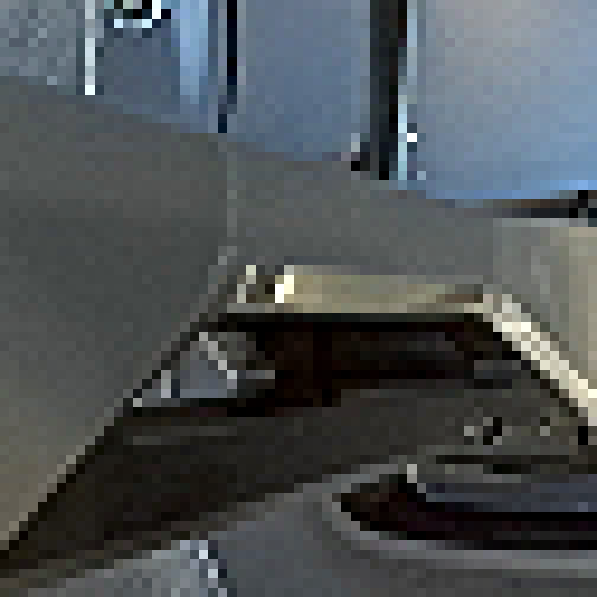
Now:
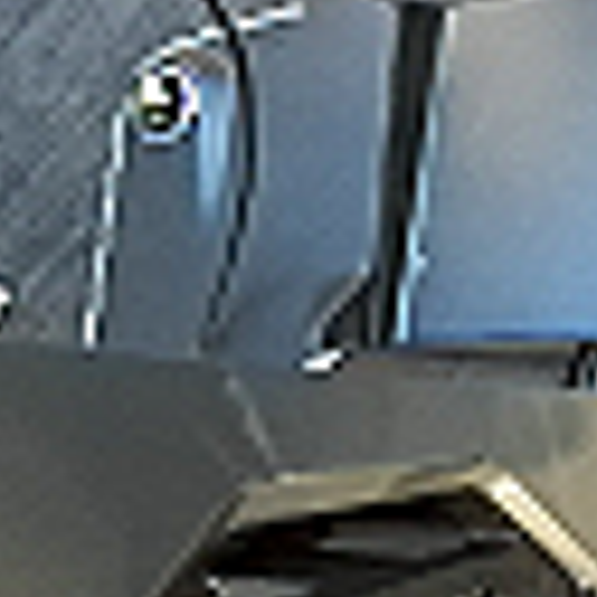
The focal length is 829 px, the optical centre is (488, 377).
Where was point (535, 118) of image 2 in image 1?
out of view
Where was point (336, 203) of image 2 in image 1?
[322, 78]
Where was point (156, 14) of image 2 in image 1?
out of view
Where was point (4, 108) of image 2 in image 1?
out of view
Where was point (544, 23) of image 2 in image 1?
out of view
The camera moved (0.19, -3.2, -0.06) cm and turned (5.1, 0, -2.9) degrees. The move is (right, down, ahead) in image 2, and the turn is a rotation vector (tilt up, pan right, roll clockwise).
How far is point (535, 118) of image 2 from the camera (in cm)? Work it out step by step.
Match in image 1: out of view, so can't triangulate
Estimated depth ≈ 50.4 cm
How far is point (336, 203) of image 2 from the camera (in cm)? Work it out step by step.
Match in image 1: (322, 78)
Lens distortion: small
Corrected for the turn = (322, 78) rotated by (-5.1, 0, 2.9) degrees = (340, 151)
Parallax in y = 151 - 203 = -52 px
Pixels from centre = 151 - 377 = -226 px
Depth = (focal length × move down - pixels from centre × move ahead) / parallax = (829 × (-3.2) - (-226) × (-0.06)) / (-52) = (-2652.8 - 13.56) / (-52) = -2666.36 / (-52) = 51.3 cm
